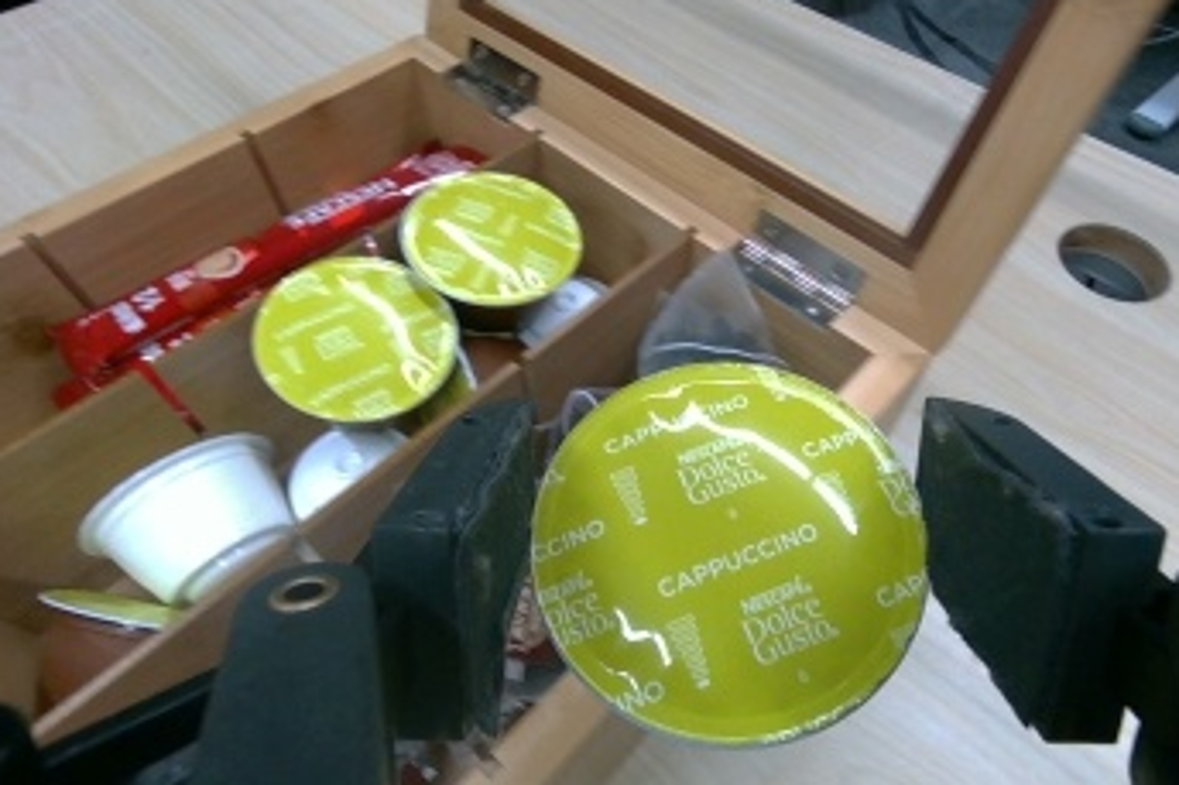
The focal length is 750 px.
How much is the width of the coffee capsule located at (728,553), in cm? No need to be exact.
Around 5cm.
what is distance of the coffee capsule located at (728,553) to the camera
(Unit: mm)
Around 87mm.
